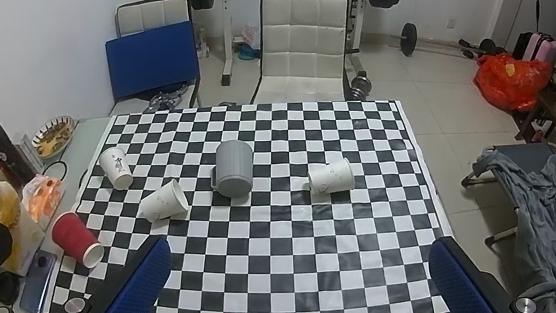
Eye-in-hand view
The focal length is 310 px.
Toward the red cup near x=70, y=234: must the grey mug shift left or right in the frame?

left

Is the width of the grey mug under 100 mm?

yes

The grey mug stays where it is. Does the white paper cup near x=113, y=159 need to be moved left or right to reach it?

right

